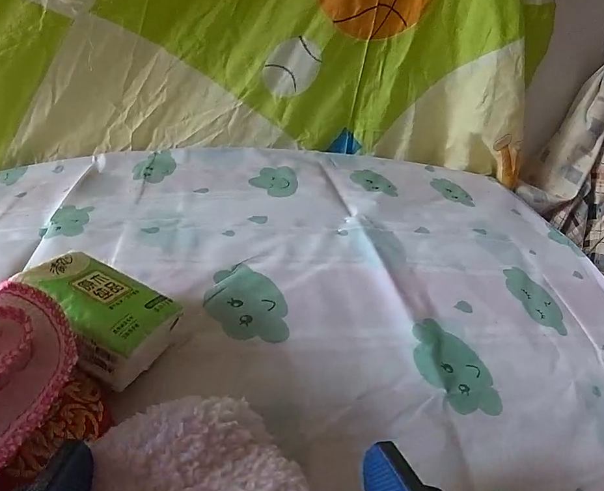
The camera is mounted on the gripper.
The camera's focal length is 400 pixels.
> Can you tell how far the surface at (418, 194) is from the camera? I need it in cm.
38.0 cm
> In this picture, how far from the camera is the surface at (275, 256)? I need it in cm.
25.7 cm
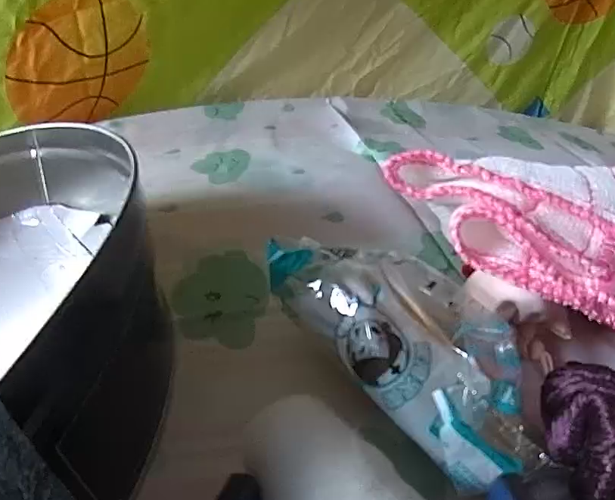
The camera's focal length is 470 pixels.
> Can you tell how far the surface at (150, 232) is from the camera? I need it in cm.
25.4 cm
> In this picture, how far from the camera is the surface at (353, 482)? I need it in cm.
9.8 cm
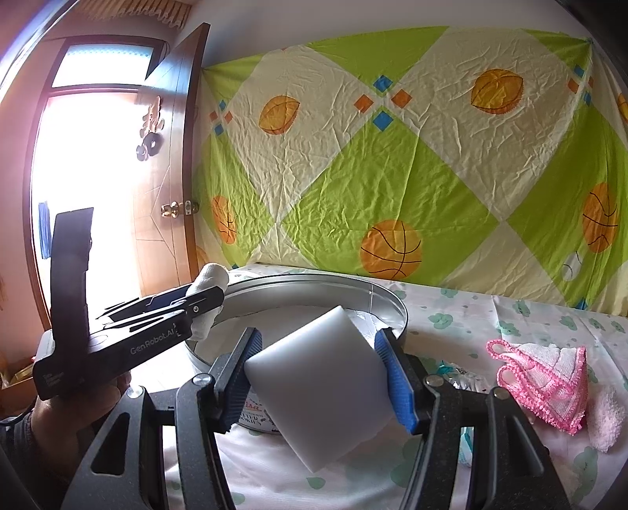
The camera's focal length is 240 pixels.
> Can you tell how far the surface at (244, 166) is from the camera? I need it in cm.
67.1 cm
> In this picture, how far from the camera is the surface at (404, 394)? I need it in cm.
7.1 cm
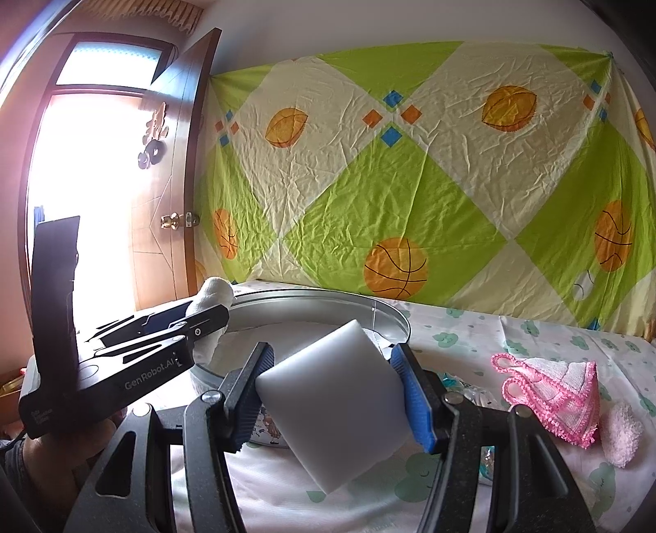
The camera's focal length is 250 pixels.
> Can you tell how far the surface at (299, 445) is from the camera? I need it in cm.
8.1 cm
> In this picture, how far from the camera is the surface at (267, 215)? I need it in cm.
67.2 cm
